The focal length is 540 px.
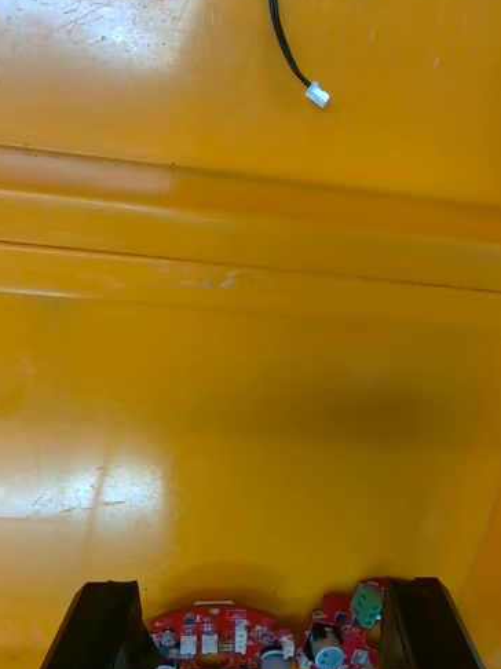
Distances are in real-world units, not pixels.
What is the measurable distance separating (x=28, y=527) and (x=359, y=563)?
0.172 meters

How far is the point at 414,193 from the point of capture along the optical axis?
0.716ft

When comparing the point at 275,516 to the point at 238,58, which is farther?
the point at 275,516

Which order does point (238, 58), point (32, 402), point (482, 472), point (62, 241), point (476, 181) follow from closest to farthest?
point (62, 241), point (238, 58), point (476, 181), point (32, 402), point (482, 472)

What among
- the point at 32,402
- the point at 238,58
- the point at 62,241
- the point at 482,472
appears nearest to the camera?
the point at 62,241

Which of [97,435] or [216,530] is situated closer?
[97,435]

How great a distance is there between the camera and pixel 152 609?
290 millimetres

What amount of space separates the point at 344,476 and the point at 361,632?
10.0cm

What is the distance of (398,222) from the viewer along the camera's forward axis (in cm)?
17.6

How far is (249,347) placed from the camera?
0.781 feet

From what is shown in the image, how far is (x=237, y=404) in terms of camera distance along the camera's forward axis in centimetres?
24.8

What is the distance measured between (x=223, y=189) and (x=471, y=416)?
6.38 inches

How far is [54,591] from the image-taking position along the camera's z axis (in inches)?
11.06

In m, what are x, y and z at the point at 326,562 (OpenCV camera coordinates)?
(0.041, 0.122, 0.287)

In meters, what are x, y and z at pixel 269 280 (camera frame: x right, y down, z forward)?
(0.006, -0.016, 0.163)

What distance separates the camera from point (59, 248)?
0.514ft

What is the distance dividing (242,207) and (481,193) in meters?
0.111

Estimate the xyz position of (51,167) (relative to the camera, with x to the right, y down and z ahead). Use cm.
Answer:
(-6.9, -5.8, 19.1)

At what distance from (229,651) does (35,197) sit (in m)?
0.247

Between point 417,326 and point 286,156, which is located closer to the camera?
point 417,326

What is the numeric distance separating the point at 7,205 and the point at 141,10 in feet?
0.300

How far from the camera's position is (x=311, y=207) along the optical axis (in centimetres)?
18.4

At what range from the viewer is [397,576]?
29.5 cm
